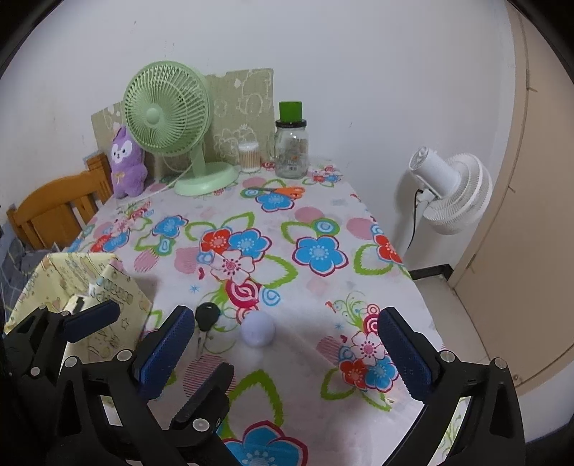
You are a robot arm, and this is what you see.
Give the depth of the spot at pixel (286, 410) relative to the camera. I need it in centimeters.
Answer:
16.5 centimeters
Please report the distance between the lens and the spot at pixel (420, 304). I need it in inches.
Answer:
9.6 inches
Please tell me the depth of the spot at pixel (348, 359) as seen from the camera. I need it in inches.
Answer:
8.0 inches
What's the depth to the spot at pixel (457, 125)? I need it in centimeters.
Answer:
54.2 centimeters
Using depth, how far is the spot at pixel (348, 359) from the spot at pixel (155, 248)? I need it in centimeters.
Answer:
34.7 centimeters
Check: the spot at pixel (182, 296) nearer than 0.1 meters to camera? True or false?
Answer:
false
